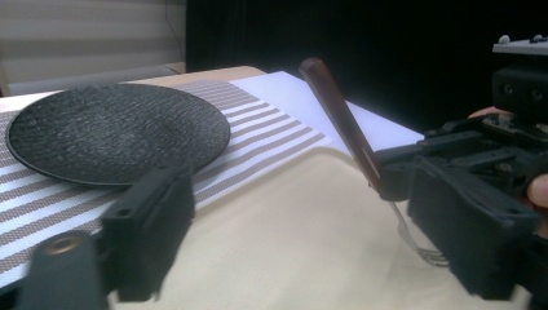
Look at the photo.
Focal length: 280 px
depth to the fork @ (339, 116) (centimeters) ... 15.1
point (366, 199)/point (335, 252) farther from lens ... point (366, 199)
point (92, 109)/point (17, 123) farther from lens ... point (92, 109)
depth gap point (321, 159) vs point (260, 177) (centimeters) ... 6.7
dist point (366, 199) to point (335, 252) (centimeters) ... 9.2
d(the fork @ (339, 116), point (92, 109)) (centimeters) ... 30.2
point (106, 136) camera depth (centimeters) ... 29.5
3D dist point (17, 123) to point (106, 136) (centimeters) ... 7.2
